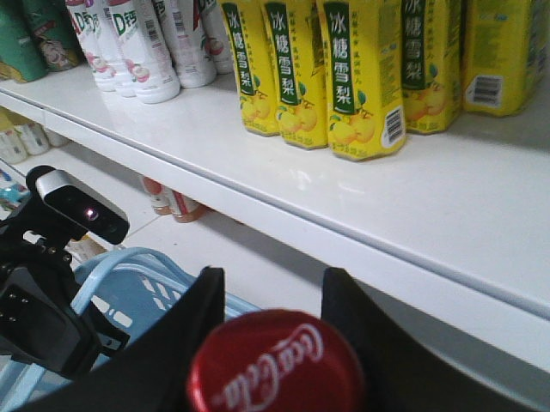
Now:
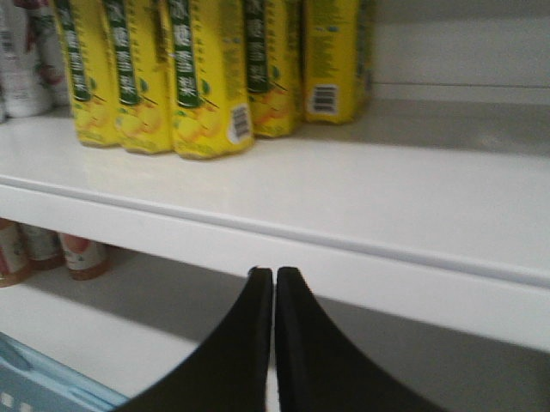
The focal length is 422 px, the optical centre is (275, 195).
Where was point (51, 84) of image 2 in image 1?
[214, 55]
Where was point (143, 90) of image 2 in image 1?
[302, 92]
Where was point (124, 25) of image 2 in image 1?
[286, 33]
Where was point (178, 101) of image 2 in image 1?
[334, 107]
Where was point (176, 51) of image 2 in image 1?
[335, 62]
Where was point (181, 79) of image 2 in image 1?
[338, 88]
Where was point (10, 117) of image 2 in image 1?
[184, 88]
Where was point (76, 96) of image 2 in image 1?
[241, 89]
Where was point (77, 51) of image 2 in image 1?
[243, 51]
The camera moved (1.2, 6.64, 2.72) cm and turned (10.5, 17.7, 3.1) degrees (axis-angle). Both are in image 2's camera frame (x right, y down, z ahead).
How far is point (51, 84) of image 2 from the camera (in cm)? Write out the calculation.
In image 1: (214, 55)
Lens distortion: small
With the camera's turn undone = (214, 55) rotated by (-10.5, -17.7, -3.1) degrees = (70, 135)
Disparity in y = 135 - 84 = 51 px
Pixels from centre = 135 - 195 = -60 px
Depth = (focal length · move down - pixels from centre · move ahead) / disparity = (422 · 6.64 - (-60) · 2.72) / 51 = (2802.08 - (-163.2)) / 51 = 2965.28 / 51 = 58.1 cm
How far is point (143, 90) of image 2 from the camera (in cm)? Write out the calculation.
In image 1: (302, 92)
Lens distortion: small
With the camera's turn undone = (302, 92) rotated by (-10.5, -17.7, -3.1) degrees = (167, 172)
Disparity in y = 172 - 90 = 82 px
Pixels from centre = 172 - 195 = -23 px
Depth = (focal length · move down - pixels from centre · move ahead) / disparity = (422 · 6.64 - (-23) · 2.72) / 82 = (2802.08 - (-62.56)) / 82 = 2864.64 / 82 = 34.9 cm
